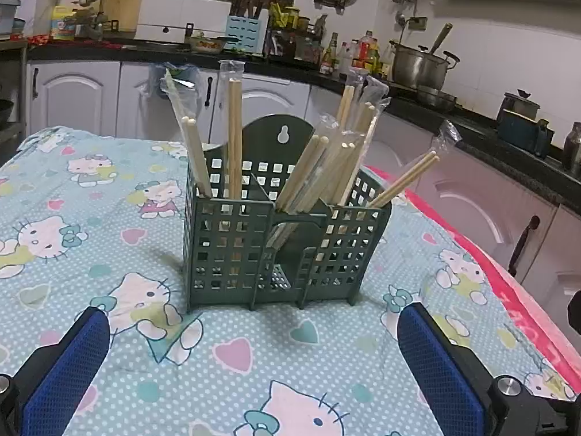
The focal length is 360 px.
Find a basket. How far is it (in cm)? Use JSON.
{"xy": [231, 266], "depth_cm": 29.5}
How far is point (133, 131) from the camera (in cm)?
143.0
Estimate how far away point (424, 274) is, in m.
0.41
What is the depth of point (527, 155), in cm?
49.7
